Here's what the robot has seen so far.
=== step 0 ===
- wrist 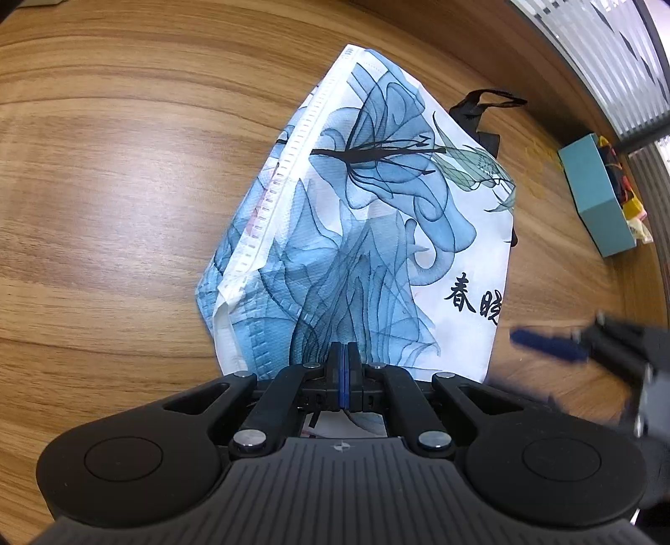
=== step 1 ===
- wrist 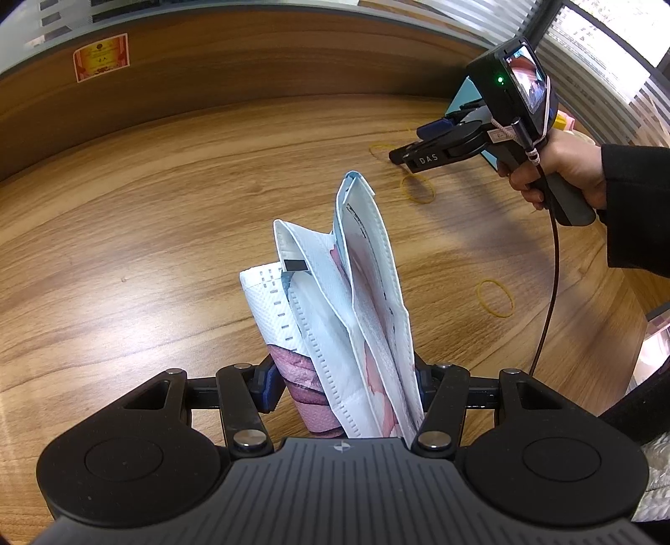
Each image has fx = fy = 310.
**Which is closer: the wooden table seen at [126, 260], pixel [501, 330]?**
The wooden table seen at [126, 260]

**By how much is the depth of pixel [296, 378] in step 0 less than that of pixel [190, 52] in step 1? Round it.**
15cm

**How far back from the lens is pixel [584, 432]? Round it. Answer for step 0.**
5cm

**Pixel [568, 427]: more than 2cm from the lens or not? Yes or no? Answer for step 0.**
Yes

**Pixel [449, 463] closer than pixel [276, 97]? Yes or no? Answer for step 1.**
Yes

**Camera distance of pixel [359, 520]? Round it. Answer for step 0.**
4cm

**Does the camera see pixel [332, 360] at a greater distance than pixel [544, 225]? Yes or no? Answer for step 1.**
No

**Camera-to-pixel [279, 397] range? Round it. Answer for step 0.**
8cm

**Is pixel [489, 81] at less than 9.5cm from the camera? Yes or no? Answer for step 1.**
No

